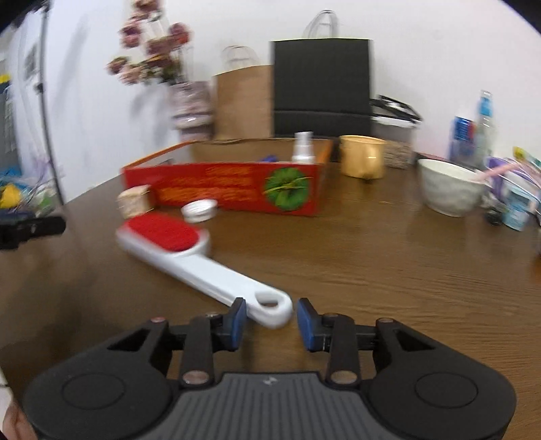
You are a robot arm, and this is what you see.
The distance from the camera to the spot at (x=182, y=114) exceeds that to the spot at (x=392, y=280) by 43.7 centimeters.
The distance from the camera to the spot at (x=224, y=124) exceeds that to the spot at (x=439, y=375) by 64.4 centimeters.
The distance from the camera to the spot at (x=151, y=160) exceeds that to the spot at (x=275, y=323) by 26.7 centimeters.
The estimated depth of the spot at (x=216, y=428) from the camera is 3.9 centimeters.
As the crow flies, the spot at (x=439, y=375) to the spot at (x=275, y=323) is 12.6 centimeters.
